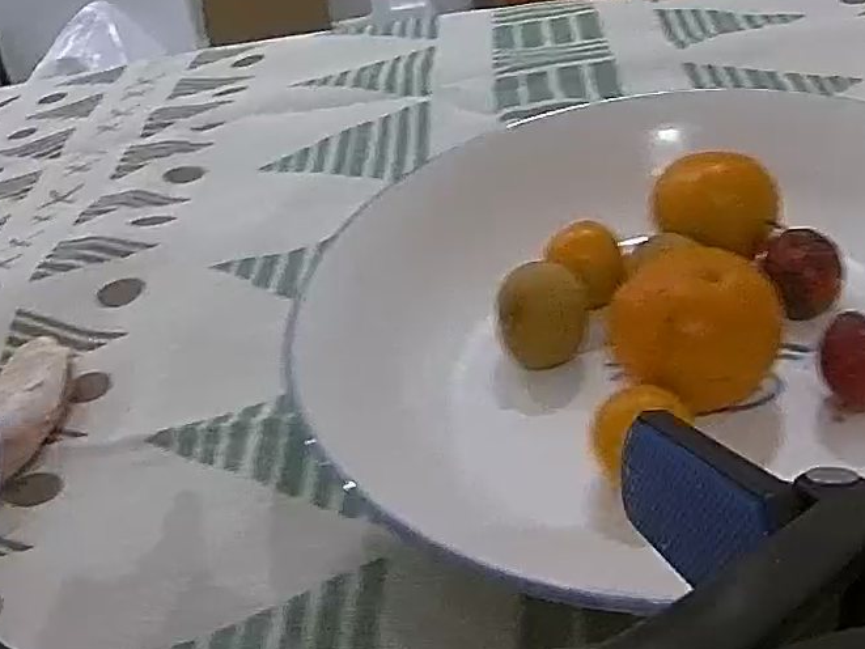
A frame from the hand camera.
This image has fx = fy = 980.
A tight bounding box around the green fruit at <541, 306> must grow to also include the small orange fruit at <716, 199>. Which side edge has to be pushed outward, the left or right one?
right
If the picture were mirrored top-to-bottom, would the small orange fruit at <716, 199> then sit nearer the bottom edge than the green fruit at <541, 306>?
yes
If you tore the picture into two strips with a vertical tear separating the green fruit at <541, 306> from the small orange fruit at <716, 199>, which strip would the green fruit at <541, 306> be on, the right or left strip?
left
